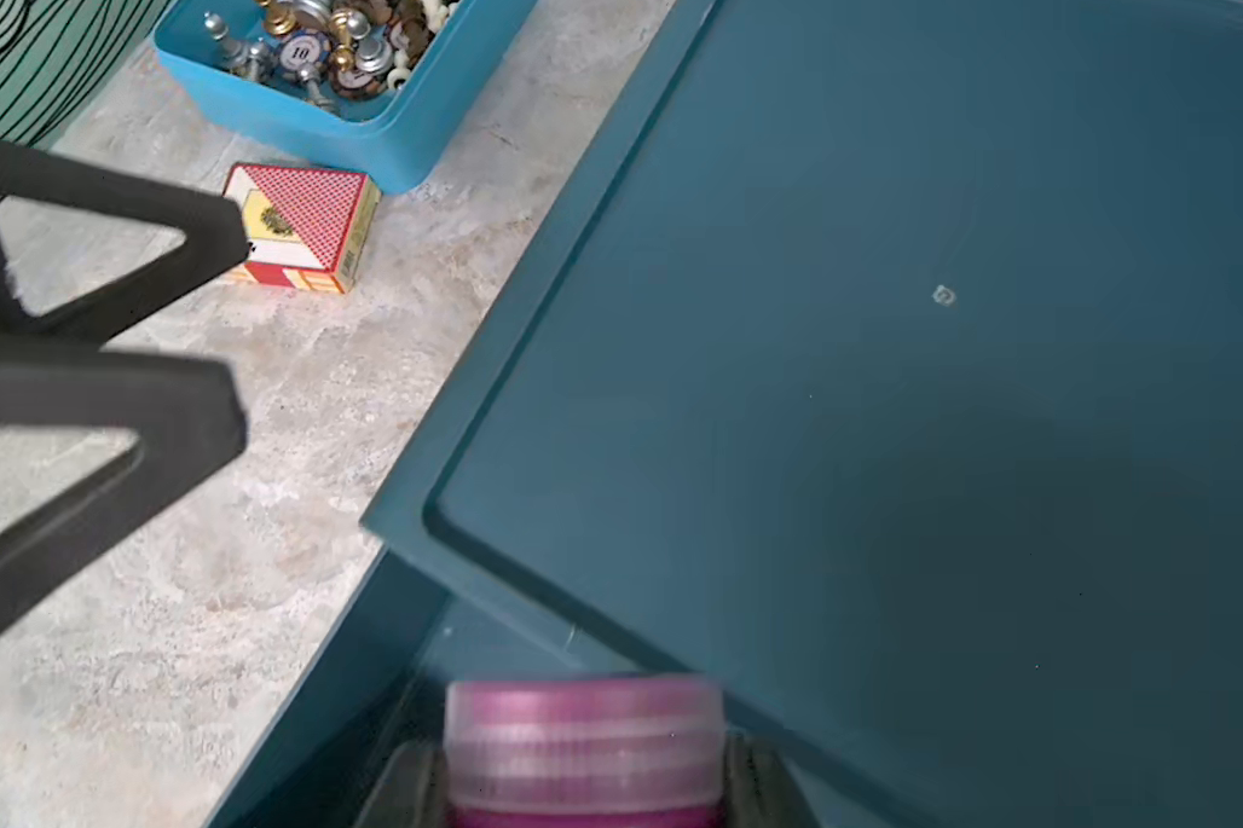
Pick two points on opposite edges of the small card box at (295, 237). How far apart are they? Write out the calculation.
Physical size ≈ 7.1 cm
Edges: (289, 287), (305, 168)
Size in the image = √((305 − 289)² + (287 − 168)²) = 120 px
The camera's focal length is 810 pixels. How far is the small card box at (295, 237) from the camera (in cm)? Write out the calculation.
Distance = focal length × physical size ÷ size in the image = 810 × 7.1 ÷ 120 = 47.9 cm
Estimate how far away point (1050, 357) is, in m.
0.172
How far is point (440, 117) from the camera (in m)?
0.490
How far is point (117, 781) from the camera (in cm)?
38.3
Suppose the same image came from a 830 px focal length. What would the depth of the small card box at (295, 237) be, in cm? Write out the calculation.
Distance = focal length × physical size ÷ size in the image = 830 × 7.1 ÷ 120 = 49.1 cm
